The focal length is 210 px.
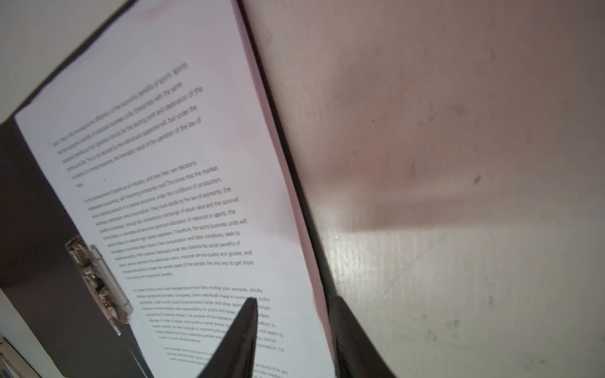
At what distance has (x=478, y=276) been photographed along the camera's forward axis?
0.106m

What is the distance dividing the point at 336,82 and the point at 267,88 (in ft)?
0.116

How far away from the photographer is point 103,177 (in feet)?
0.557

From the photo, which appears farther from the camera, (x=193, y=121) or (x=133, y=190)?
(x=133, y=190)

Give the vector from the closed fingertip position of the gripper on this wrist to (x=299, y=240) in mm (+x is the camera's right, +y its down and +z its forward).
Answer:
(5, -20, 37)

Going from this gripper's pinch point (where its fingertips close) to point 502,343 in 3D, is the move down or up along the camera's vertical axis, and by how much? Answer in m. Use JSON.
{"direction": "down", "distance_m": 0.026}

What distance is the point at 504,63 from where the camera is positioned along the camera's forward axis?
8.0 centimetres

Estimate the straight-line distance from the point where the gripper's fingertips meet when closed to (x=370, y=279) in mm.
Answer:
56

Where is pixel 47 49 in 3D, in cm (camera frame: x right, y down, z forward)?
(-17.3, -9.1, 14.9)

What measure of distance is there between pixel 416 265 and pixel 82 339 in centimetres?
42.0

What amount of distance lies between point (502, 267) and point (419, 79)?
92mm

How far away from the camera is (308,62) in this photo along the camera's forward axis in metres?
0.100

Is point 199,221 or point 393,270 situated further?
point 199,221

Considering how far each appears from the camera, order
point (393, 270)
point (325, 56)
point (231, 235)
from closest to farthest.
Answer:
point (325, 56)
point (393, 270)
point (231, 235)

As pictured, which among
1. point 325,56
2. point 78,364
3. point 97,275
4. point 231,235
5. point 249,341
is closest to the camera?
point 249,341

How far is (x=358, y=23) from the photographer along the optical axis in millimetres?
90

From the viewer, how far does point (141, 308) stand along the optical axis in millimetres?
212

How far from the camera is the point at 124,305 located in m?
0.218

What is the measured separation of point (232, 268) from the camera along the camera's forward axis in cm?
15.5

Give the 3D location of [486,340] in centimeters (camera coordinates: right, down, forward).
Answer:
(10.5, 7.7, 11.4)

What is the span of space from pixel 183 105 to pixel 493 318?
20.3cm

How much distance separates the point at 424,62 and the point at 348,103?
0.108 feet

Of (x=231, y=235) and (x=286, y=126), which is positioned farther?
(x=231, y=235)

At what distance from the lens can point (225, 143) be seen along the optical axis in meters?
0.126

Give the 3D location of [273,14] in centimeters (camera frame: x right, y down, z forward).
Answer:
(-0.9, -7.6, 9.9)

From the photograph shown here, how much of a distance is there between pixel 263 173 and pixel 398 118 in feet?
0.244

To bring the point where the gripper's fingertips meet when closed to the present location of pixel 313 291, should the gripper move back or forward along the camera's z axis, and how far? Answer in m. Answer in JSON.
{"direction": "forward", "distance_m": 0.046}
